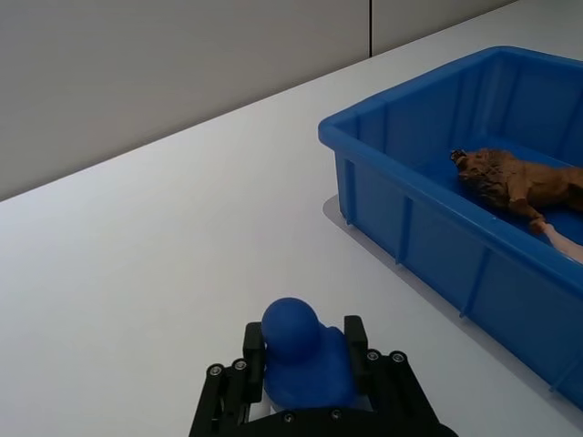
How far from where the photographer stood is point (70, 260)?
0.823ft

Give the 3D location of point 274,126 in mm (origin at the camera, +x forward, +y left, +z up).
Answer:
(367, 19, 89)

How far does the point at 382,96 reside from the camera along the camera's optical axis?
0.741ft

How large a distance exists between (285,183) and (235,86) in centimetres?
17.4

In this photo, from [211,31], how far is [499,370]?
0.372m

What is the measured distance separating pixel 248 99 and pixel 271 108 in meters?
0.044

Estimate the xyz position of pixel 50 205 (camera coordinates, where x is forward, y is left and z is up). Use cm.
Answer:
(30.2, 20.6, 0.7)

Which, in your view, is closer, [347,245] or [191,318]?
[191,318]

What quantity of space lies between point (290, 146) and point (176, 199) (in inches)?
4.51

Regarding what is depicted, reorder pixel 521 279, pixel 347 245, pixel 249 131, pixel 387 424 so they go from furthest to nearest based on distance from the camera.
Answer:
pixel 249 131 > pixel 347 245 > pixel 521 279 > pixel 387 424

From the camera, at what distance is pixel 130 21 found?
1.048 feet

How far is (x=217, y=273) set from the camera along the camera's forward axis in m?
0.231

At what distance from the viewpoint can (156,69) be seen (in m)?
0.350

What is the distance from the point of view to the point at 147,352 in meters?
0.194

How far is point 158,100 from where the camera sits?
0.365 metres

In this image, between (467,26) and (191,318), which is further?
(467,26)

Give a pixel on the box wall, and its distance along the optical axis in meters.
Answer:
[436,247], 0.177 meters

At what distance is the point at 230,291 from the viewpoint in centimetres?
21.9
